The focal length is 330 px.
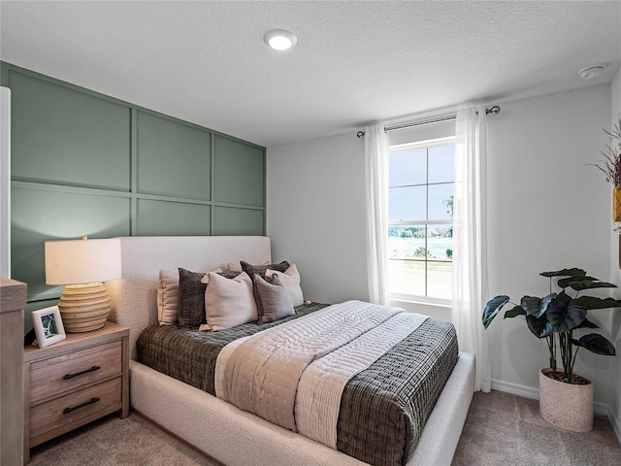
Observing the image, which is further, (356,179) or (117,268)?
(356,179)

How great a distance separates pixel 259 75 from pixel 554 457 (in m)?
3.09

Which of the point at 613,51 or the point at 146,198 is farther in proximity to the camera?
the point at 146,198

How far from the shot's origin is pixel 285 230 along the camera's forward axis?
4133 millimetres

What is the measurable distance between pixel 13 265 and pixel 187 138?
1.79 meters

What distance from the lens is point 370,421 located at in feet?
4.84

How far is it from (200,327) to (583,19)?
3003mm

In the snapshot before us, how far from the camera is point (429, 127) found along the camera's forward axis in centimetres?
319

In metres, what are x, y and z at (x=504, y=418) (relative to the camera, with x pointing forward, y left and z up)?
(2.38, -1.40, -1.35)

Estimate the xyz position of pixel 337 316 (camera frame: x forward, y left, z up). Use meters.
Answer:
(2.61, -0.21, -0.67)

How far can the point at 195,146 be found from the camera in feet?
11.2

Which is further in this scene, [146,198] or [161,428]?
[146,198]

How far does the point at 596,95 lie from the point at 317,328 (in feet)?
8.92

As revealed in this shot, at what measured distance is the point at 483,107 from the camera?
2799mm

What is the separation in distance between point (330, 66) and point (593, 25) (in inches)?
57.3

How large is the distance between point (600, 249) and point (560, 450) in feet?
4.74

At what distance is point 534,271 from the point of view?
2.70 m

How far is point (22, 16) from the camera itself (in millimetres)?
1699

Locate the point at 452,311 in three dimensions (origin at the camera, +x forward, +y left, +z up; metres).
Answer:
(2.97, -1.28, -0.71)

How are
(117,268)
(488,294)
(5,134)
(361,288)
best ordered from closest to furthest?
(5,134) → (117,268) → (488,294) → (361,288)

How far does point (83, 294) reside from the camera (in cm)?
227

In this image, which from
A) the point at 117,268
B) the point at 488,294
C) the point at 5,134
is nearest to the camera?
the point at 5,134

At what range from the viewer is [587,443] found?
83.0 inches
